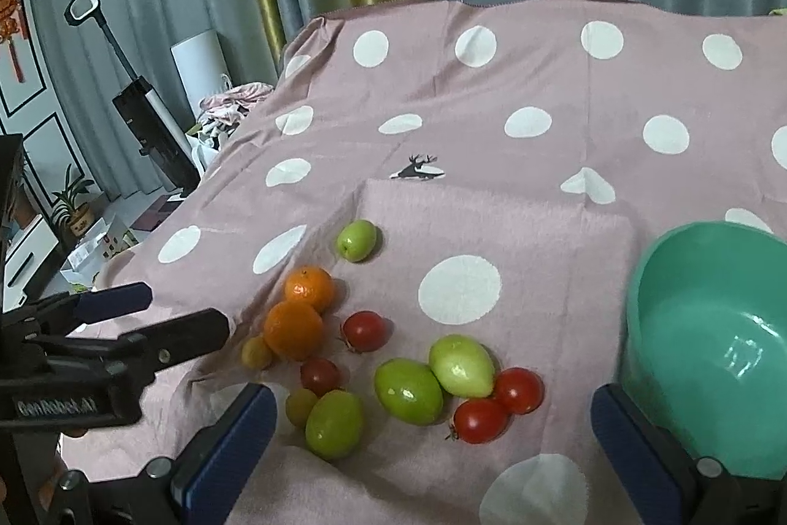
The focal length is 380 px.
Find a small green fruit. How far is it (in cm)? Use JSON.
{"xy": [356, 242], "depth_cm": 33.7}
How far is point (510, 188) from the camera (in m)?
0.398
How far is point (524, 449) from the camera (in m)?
0.201
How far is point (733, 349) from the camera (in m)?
0.221
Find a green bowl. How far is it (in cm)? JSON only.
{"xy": [748, 353], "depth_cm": 21.4}
